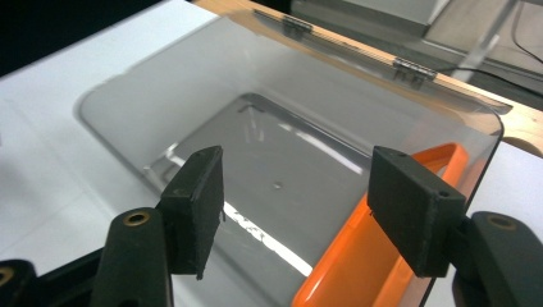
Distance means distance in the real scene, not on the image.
* **direct distance pixel (x=30, y=118)–pixel (x=150, y=96):** 19.9 cm
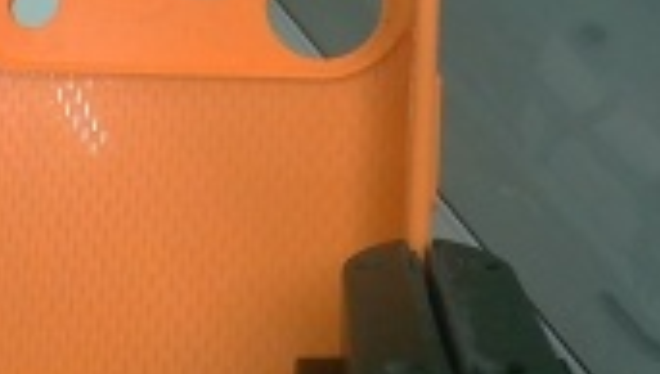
* **direct distance pixel (x=63, y=318)–pixel (x=310, y=314):** 3.6 cm
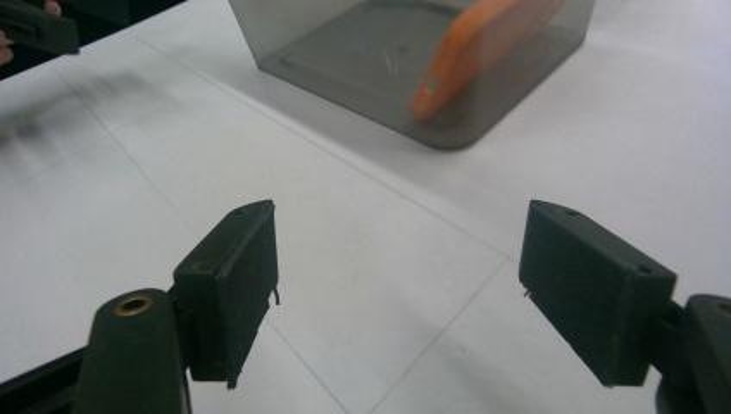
* **direct distance pixel (x=206, y=266)–pixel (x=133, y=87):** 37.3 cm
